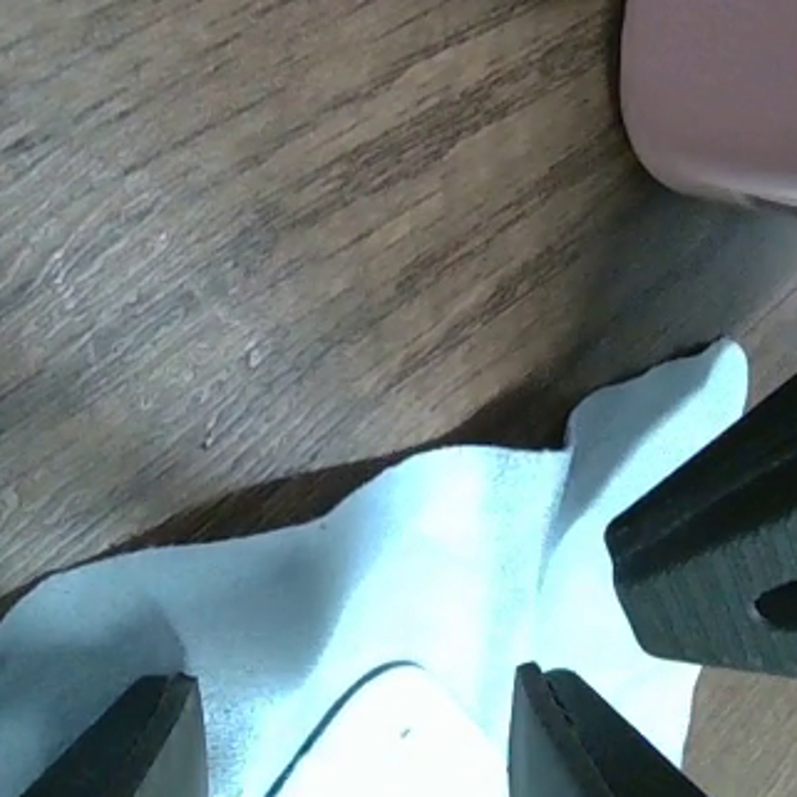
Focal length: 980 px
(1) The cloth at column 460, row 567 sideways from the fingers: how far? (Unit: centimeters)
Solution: right: 1.3 centimetres
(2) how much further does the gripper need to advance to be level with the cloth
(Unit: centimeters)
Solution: around 2.8 centimetres
